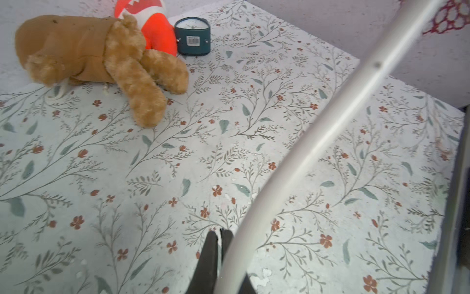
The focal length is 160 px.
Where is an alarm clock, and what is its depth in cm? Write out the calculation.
Pixel: (191, 28)
Edge pixels: (175, 36), (210, 36)
Size in pixels = 210 - 175 = 35 px
Real size ≈ 8.1 cm
Depth = focal length · real size / size in pixels = 160 · 8.1 / 35 = 37.0 cm
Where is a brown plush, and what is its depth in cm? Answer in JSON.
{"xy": [80, 49], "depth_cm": 26.6}
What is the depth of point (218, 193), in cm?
25.6
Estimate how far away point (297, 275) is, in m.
0.212
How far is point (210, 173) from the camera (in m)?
0.272
